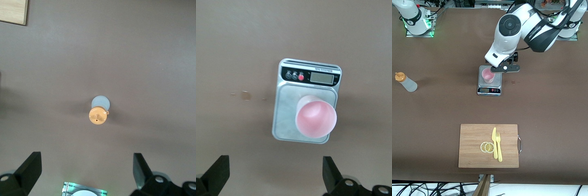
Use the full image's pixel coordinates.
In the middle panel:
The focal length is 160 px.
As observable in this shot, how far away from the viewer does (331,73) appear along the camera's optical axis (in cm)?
37.8

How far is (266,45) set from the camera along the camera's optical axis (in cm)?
36.8

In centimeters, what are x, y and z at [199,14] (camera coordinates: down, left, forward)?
(-18.4, 20.9, 34.0)

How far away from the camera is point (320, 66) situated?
0.374 meters

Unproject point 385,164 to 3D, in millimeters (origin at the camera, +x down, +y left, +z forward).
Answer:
(202, -277, 485)

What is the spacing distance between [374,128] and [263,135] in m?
0.309

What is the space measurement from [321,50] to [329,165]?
304mm

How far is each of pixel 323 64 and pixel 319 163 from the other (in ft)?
0.945

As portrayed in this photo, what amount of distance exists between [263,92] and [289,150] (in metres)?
0.185

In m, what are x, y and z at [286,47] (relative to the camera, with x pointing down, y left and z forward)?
(-0.118, 0.018, 0.372)

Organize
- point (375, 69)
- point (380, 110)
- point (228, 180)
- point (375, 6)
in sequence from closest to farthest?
point (375, 6), point (375, 69), point (380, 110), point (228, 180)

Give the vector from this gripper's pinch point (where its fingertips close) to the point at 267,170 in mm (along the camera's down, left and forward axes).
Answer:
(153, 59, 301)

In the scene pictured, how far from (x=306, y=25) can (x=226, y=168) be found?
33.2 cm

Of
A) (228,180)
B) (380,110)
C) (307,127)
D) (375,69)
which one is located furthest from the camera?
(228,180)

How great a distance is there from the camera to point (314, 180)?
0.484m

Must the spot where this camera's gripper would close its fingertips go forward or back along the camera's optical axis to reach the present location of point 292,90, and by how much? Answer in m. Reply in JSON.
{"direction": "forward", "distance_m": 0.206}

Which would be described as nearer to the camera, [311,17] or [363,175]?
[311,17]

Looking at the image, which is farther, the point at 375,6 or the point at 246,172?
the point at 246,172

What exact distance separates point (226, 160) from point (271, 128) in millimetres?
289

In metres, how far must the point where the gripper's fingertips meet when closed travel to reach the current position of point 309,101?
0.156

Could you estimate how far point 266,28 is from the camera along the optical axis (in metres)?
0.358

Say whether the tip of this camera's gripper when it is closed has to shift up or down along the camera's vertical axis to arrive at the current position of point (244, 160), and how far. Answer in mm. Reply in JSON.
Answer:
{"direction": "down", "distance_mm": 116}

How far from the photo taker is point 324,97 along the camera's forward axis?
1.239ft

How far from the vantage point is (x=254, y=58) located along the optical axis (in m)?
0.374

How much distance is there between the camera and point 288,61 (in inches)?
14.33

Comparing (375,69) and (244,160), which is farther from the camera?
(244,160)

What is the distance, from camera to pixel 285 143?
0.443m
